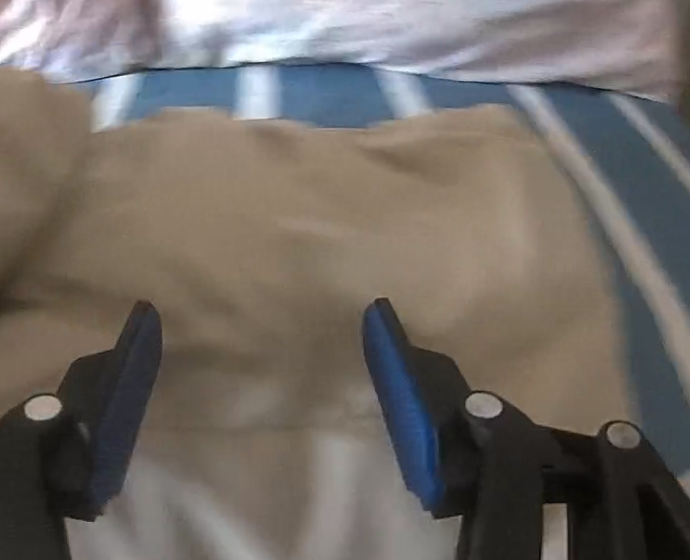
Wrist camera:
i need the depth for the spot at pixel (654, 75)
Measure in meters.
0.435 m.
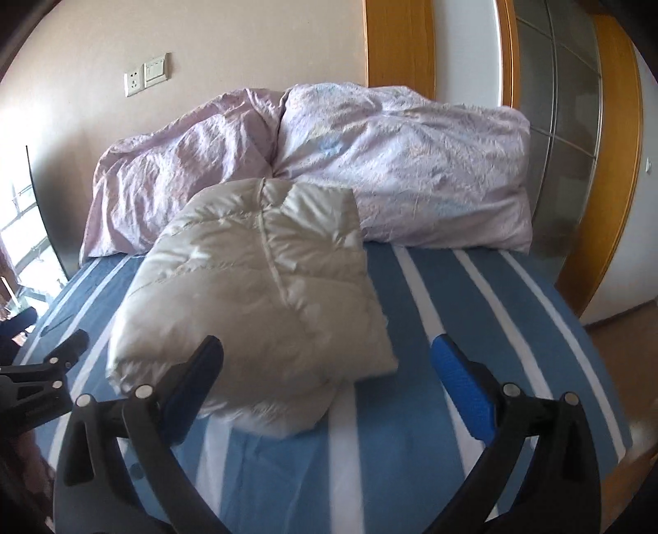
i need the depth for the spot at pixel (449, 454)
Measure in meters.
0.181 m.
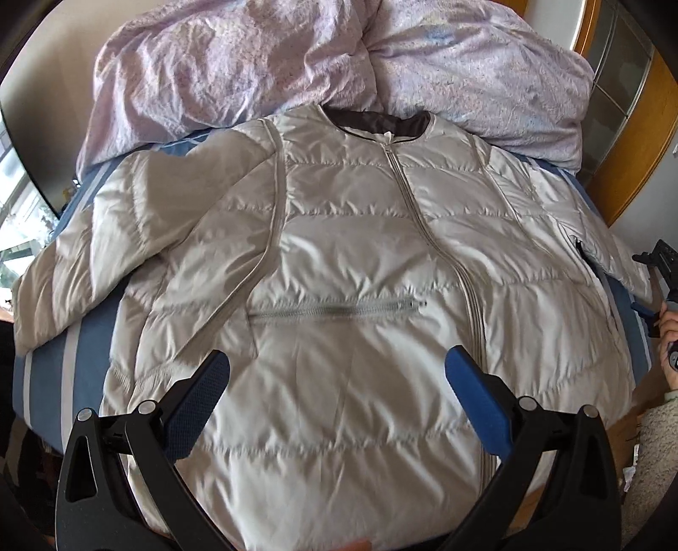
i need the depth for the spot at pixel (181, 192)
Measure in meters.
0.230 m.
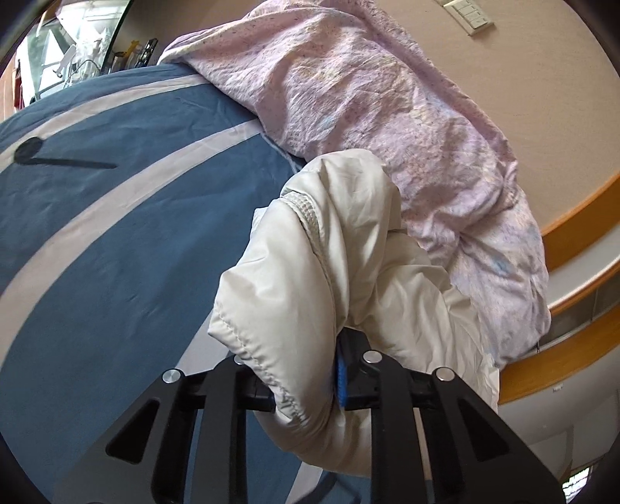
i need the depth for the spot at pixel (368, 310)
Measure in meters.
0.144 m.
